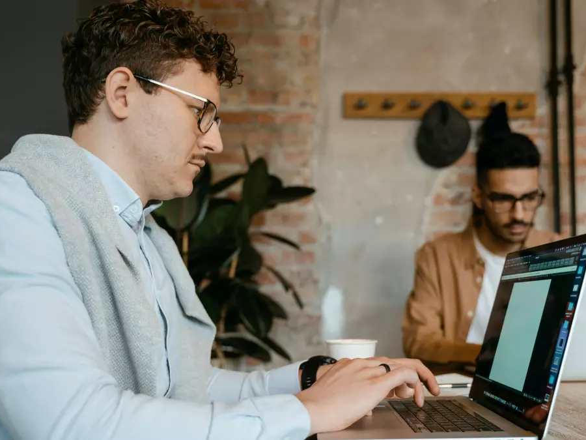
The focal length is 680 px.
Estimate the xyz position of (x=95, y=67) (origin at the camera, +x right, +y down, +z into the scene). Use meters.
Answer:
(-0.39, -0.30, 1.37)

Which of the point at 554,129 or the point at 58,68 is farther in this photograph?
the point at 554,129

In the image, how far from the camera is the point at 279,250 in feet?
11.2

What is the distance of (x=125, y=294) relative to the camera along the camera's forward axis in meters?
1.12

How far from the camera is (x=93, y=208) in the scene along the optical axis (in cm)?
114

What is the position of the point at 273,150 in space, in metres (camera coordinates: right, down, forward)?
(-0.10, -0.35, 3.45)

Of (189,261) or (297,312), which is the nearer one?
(189,261)

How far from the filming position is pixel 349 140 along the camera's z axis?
11.3 ft

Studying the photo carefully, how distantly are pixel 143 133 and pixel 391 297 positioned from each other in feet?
7.67

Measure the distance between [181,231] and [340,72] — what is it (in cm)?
124

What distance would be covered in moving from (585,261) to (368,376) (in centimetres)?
37

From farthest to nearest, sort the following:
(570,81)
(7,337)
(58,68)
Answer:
(570,81), (58,68), (7,337)

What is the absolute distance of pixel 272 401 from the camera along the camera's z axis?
0.93m

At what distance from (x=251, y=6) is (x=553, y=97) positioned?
5.32 feet

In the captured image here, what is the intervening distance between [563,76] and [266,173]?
1.69 metres

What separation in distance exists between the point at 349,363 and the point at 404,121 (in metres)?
2.52

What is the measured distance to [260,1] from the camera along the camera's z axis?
3.49 m

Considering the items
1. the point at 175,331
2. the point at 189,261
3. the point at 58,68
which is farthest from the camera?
the point at 189,261

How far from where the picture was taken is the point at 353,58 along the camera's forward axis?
3.49 metres

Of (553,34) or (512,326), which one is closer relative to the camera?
(512,326)

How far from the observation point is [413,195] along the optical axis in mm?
3441

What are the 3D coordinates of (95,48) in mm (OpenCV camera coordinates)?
(-392, -340, 1367)

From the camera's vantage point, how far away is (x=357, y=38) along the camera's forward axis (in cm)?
349
